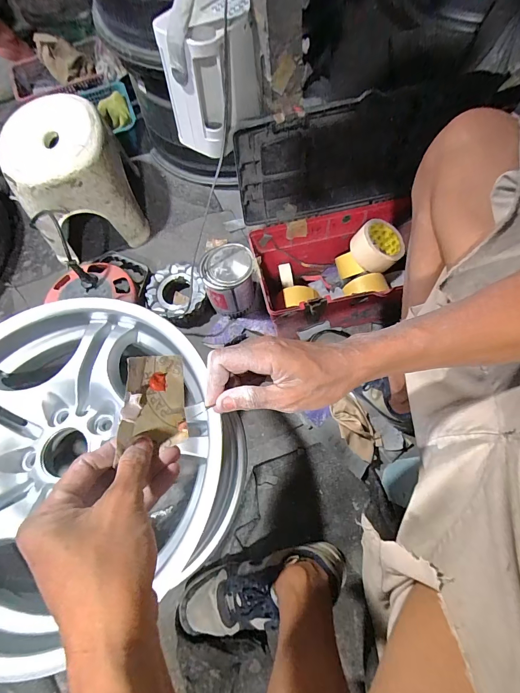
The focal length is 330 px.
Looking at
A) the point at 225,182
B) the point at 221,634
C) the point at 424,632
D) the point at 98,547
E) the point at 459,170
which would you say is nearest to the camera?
the point at 98,547

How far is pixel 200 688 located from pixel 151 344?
0.534 meters

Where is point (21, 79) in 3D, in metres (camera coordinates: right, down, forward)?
(-0.684, -0.768, 0.957)

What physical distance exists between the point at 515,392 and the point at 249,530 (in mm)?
468

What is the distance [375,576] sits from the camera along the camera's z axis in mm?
376

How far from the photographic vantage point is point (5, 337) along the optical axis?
527 mm

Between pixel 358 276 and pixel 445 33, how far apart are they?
71.2cm

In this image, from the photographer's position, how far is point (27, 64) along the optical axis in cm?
101.4

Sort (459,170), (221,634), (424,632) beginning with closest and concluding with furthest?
(424,632), (459,170), (221,634)

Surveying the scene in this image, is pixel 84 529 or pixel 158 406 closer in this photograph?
pixel 84 529

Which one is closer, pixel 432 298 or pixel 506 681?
pixel 506 681

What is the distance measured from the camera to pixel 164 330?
0.507m

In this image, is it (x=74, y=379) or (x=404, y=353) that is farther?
(x=74, y=379)

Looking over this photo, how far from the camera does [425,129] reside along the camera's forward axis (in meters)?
0.558

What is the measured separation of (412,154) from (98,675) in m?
0.747

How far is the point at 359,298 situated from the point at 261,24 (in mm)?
405

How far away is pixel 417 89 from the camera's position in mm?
498

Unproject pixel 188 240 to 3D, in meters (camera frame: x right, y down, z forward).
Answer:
(-0.178, -0.267, 0.838)

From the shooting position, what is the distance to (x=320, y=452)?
62.7 centimetres

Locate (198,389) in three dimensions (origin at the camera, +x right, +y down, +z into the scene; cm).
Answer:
(-8.9, 6.2, 48.7)

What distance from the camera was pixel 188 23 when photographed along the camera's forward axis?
42.1 cm

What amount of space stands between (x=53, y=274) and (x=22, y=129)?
0.308 m

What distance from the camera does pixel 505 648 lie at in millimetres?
230
